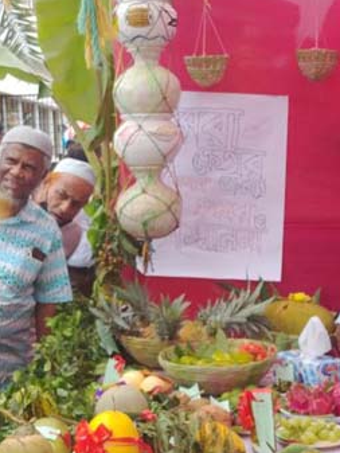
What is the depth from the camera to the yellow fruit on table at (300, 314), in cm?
366.0
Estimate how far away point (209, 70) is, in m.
3.965
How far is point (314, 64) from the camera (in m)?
4.039
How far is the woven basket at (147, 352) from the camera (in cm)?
304.1
